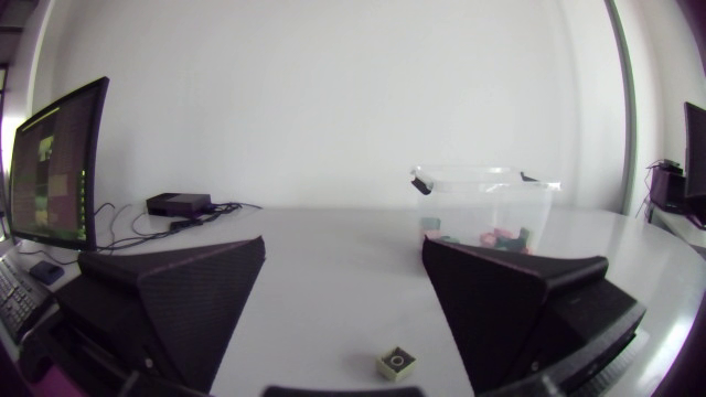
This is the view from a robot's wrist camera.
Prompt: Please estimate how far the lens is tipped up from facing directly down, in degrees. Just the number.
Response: 75

